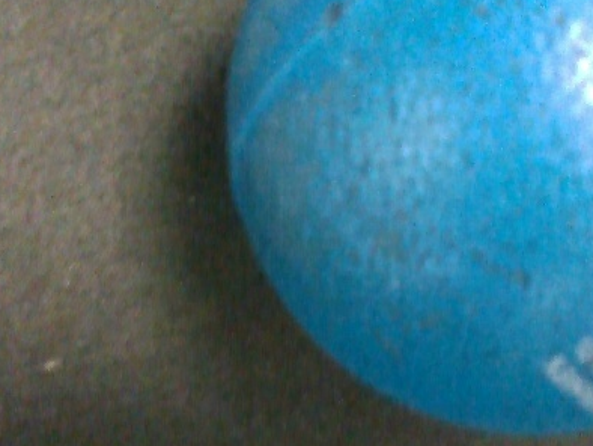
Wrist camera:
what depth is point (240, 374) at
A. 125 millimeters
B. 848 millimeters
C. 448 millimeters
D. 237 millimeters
A
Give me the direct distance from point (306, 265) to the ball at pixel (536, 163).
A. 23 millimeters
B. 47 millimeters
A
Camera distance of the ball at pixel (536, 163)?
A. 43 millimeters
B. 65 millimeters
B
